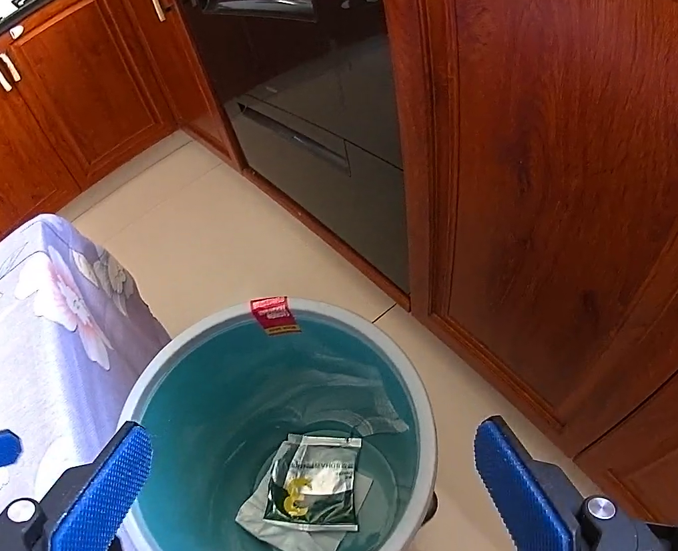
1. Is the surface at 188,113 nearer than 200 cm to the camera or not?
yes
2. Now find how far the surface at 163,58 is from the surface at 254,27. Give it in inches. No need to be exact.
25 in
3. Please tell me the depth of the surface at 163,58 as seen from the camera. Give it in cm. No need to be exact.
98 cm
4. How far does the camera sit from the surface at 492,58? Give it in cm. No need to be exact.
28 cm
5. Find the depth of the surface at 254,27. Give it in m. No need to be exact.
0.53 m
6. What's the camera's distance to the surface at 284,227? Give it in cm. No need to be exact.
100 cm
